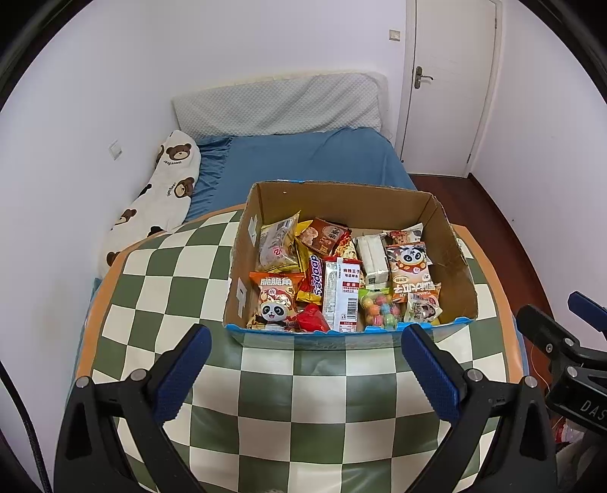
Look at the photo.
[request] Where along the depth axis is the open cardboard box at pixel x=452, y=250, counting from the camera?
(A) 20.6 centimeters
(B) 33.3 centimeters
(C) 12.8 centimeters
[reply] (B) 33.3 centimeters
[request] The checkered worktop at pixel x=266, y=417 — depth?
(A) 28.0 centimeters
(B) 46.3 centimeters
(C) 16.9 centimeters
(D) 10.2 centimeters
[reply] (A) 28.0 centimeters
[request] So how far away from us is the blue bed at pixel x=311, y=159 in this picture?
(A) 82.5 centimeters
(B) 124.9 centimeters
[reply] (B) 124.9 centimeters
[request] Depth to the surface at x=327, y=175, please.
(A) 229.6 centimeters
(B) 114.5 centimeters
[reply] (B) 114.5 centimeters
[request] Distance from camera: which is greater, the surface at x=205, y=377 or the surface at x=206, y=120?
(A) the surface at x=206, y=120
(B) the surface at x=205, y=377
[reply] (A) the surface at x=206, y=120
[request] Depth to the surface at x=196, y=204, please.
(A) 241.8 centimeters
(B) 110.5 centimeters
[reply] (B) 110.5 centimeters
